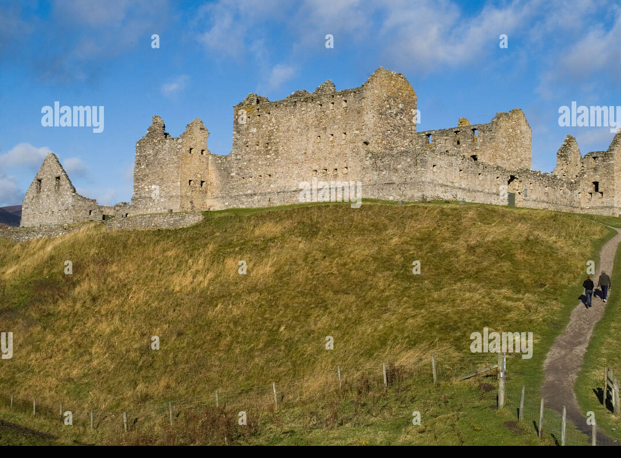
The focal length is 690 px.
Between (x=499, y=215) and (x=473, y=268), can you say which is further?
(x=499, y=215)

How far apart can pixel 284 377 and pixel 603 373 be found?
1409 cm

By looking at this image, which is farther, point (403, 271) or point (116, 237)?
point (116, 237)

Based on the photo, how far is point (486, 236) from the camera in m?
41.9

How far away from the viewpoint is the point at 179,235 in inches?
1986

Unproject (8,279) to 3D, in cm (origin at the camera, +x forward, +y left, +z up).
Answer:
(4856, 2105, -350)

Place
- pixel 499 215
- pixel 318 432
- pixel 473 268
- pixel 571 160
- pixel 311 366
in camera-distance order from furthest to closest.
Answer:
pixel 571 160, pixel 499 215, pixel 473 268, pixel 311 366, pixel 318 432

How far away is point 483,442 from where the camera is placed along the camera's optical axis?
20.1m

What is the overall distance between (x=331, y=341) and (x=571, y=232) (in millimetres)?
19028

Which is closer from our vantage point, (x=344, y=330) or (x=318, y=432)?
(x=318, y=432)

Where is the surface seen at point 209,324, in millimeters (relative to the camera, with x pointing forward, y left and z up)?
(38633, 5630, -5374)

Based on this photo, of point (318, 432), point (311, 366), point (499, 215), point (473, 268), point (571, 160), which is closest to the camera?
point (318, 432)

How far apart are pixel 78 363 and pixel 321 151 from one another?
26.2m

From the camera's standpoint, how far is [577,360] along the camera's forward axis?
26.7 m

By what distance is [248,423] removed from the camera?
2628 centimetres

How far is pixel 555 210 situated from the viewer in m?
56.0

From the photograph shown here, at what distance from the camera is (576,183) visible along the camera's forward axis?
59890 mm

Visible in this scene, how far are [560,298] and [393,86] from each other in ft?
85.3

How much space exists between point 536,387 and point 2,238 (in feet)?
157

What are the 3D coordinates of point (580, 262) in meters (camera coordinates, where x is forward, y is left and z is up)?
(38.63, -15.35, -1.93)

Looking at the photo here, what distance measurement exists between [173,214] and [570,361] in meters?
34.1

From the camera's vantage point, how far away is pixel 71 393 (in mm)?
35521

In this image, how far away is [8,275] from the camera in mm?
49125
